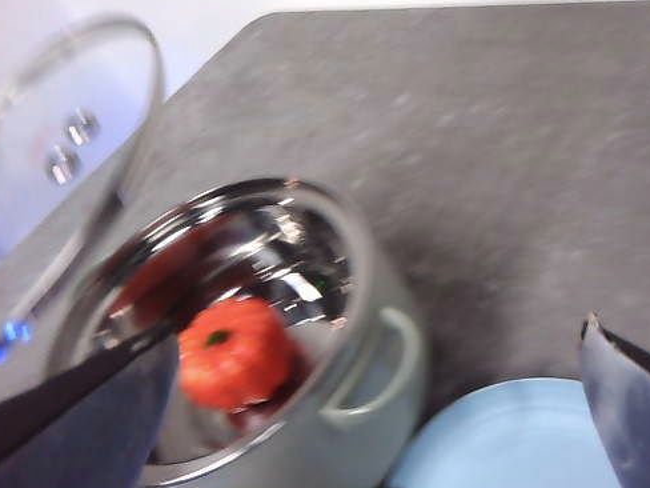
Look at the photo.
Which way should a virtual pan shift the view, left or right, so that the blue plate located at (516, 470) drifts toward the centre?
a) left
b) right
-> b
Seen by the camera, which item is not farther right, the steamer or the orange-red pumpkin?
a) the orange-red pumpkin
b) the steamer
-> a
Which is nearer to bumping into the bottom border of the picture: the steamer or the orange-red pumpkin?
a) the steamer
b) the orange-red pumpkin
-> a
Counting sideways only, which of the steamer or the orange-red pumpkin sits farther from the left side of the frame?
a) the steamer
b) the orange-red pumpkin
-> a
